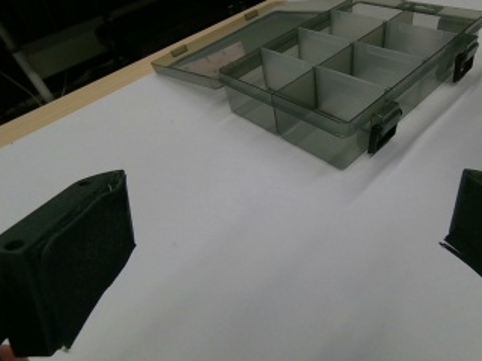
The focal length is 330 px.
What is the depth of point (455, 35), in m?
0.256
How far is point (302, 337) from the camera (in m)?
0.156
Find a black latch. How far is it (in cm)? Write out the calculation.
Pixel: (384, 128)
Opposite edges: (376, 151), (393, 103)
Apparent size = √((393 − 376)² + (151 − 103)²) = 51 px
Physical size ≈ 3.4 cm
Depth = focal length × physical size / apparent size = 330 × 3.4 / 51 = 22.0 cm
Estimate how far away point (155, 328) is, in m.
0.168
